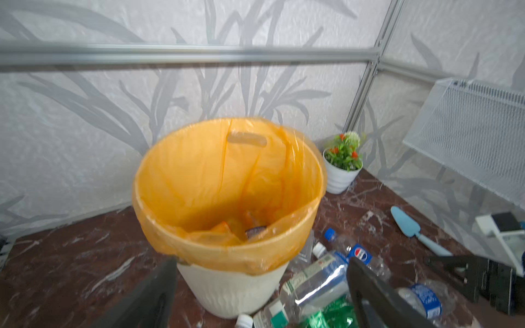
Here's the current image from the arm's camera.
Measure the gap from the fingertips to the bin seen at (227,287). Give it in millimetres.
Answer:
191
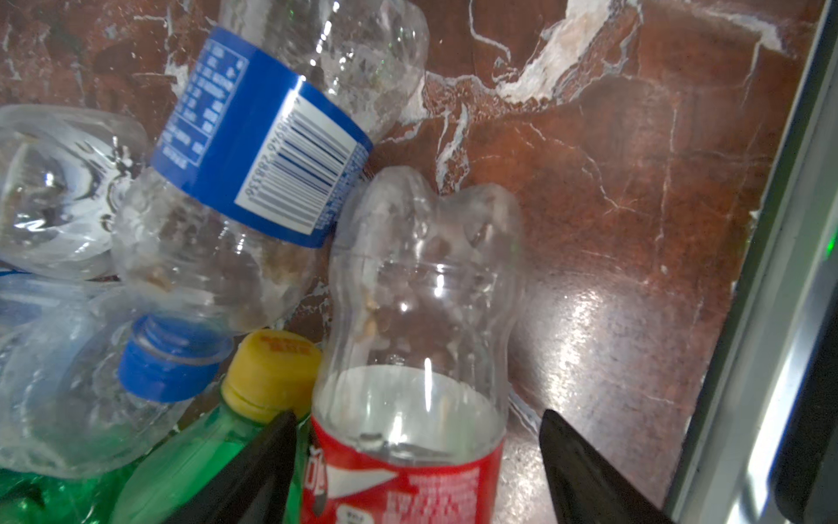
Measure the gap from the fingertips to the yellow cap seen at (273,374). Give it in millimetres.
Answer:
49
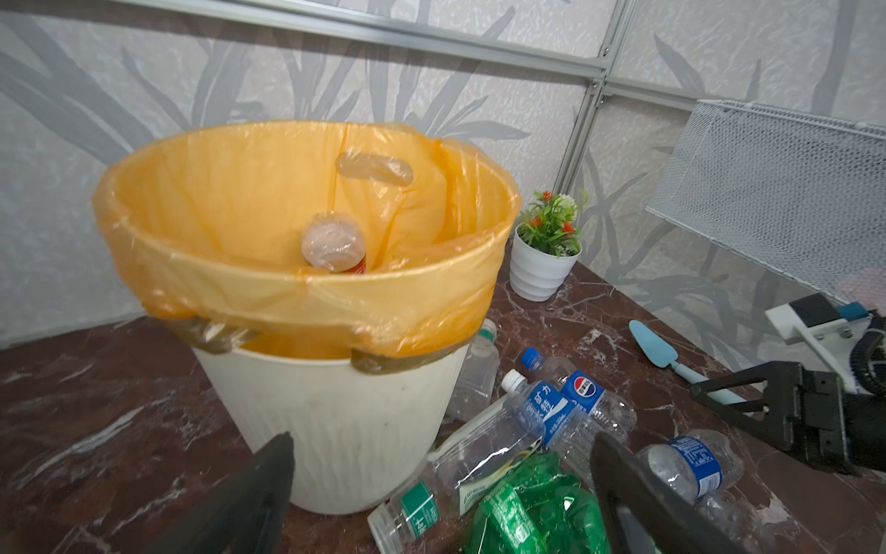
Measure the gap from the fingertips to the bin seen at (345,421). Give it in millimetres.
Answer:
135
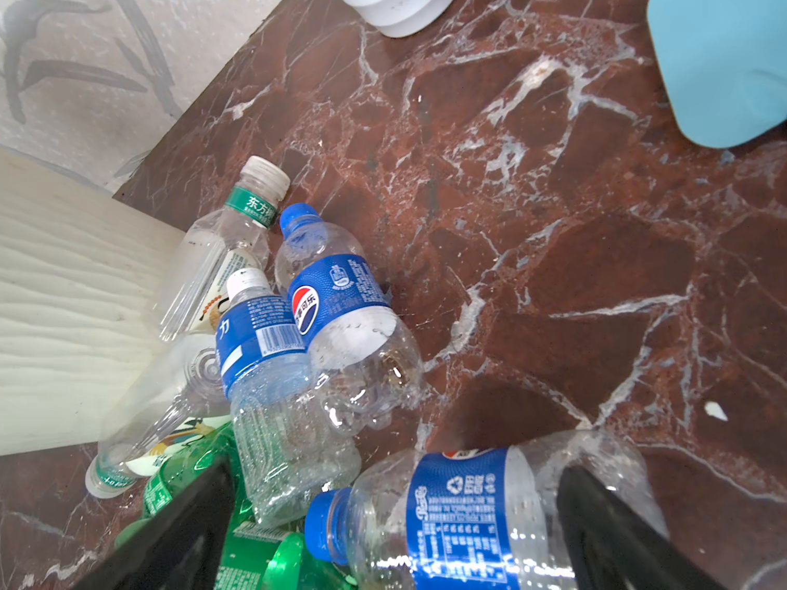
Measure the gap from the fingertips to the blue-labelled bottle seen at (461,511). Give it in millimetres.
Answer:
57
